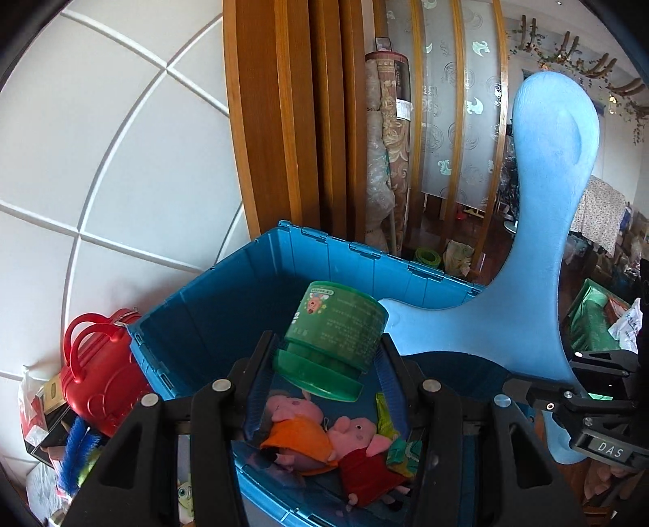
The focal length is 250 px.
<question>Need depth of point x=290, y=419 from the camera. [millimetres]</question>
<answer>397 mm.</answer>
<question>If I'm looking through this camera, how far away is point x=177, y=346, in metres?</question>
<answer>0.400 m.</answer>
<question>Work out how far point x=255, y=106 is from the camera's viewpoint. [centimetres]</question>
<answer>47.4 cm.</answer>
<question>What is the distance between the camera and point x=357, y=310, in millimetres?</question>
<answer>103 mm.</answer>
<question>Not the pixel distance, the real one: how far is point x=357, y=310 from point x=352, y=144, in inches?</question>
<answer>31.3 in.</answer>
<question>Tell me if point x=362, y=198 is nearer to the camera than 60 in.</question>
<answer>Yes.</answer>
